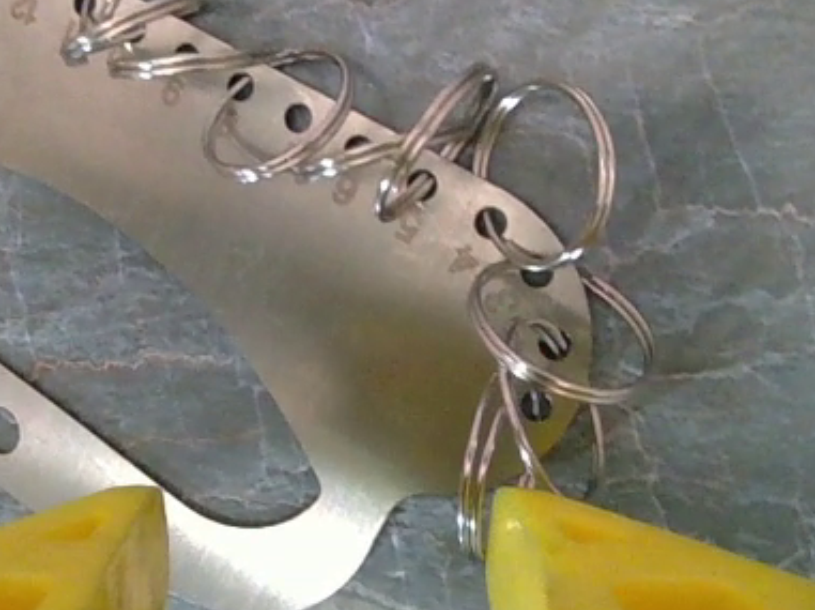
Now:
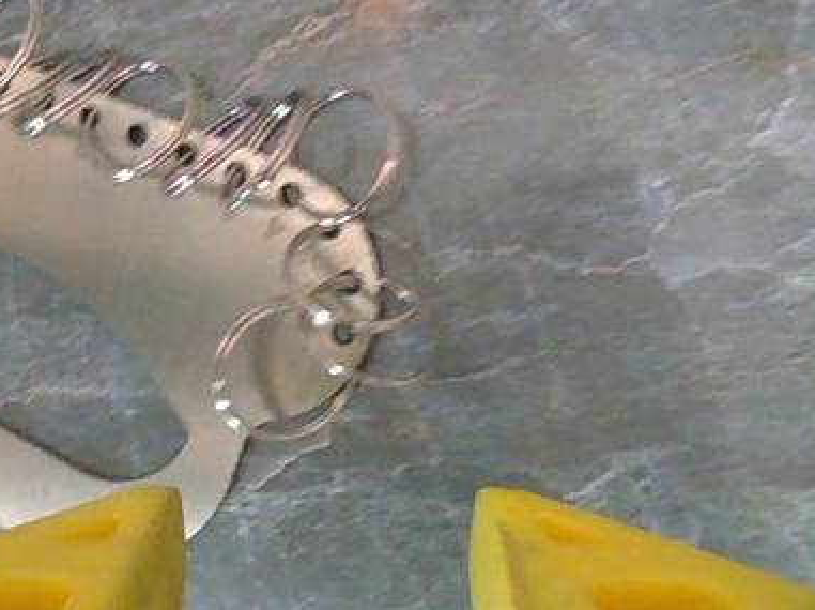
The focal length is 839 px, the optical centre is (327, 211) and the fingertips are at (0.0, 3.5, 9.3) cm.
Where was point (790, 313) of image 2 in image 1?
out of view
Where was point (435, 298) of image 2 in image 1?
[662, 271]
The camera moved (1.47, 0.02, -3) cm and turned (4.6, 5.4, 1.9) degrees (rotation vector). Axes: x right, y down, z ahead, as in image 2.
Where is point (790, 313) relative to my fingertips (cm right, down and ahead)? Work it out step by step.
Match in image 1: out of view, so can't triangulate
Depth ≈ 12.2 cm
Right of the camera = (x − centre x) × depth / focal length = (790 − 327) × 12.2 / 839 = 6.7 cm
Down from the camera = (y − centre y) × depth / focal length = (313 − 211) × 12.2 / 839 = 1.5 cm
From the fingertips = (right, down, depth) − fingertips = (6.7, 1.5, 12.2) − (0.0, 3.5, 9.3) = (6.7, -2.0, 2.9) cm
Between the fingers? no
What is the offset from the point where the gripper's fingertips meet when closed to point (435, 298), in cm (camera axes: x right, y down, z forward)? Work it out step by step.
Match in image 1: (662, 271)
Lens distortion: small
Without the rotation = (662, 271) rotated by (-4.6, -5.4, -1.9) degrees = (579, 327)
Disparity in x = 579 − 435 = 144 px
Pixels from centre = 579 − 327 = 252 px
Depth = (focal length × move right − pixels from centre × move ahead) / disparity = (839 × 1.47 − 252 × (-3)) / 144 = (1233.33 − (-756)) / 144 = 1989.33 / 144 = 13.8 cm
Right of the camera = (x − centre x) × depth / focal length = (435 − 327) × 13.8 / 839 = 1.8 cm
Down from the camera = (y − centre y) × depth / focal length = (298 − 211) × 13.8 / 839 = 1.4 cm
From the fingertips = (right, down, depth) − fingertips = (1.8, 1.4, 13.8) − (0.0, 3.5, 9.3) = (1.8, -2.1, 4.5) cm
Between the fingers? no
